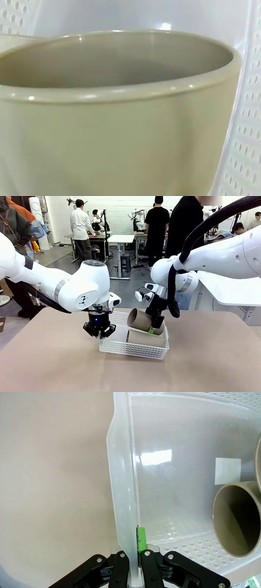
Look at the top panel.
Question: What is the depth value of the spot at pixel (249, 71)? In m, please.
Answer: roughly 0.190m

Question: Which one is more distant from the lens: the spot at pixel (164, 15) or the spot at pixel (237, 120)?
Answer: the spot at pixel (164, 15)

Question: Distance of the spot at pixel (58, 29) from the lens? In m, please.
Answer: roughly 0.230m

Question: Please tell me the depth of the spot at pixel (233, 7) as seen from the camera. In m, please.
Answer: roughly 0.214m

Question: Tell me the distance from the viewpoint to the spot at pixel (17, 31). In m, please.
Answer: roughly 0.206m

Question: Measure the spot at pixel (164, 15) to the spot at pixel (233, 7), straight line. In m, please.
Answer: roughly 0.066m

